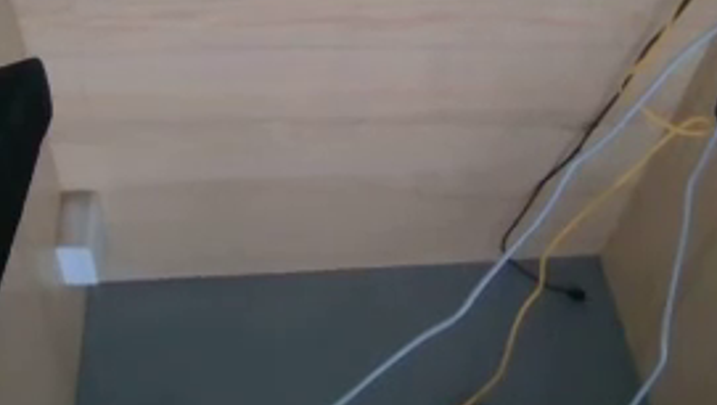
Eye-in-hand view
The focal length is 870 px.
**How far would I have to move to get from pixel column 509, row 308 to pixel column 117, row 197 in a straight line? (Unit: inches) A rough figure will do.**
21 in.

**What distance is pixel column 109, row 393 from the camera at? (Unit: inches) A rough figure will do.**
43 in.

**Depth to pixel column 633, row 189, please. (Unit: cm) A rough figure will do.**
113 cm.

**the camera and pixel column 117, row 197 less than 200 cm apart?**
Yep.

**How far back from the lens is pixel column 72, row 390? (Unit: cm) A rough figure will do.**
105 cm.

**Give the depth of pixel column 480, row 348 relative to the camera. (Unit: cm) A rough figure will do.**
116 cm.

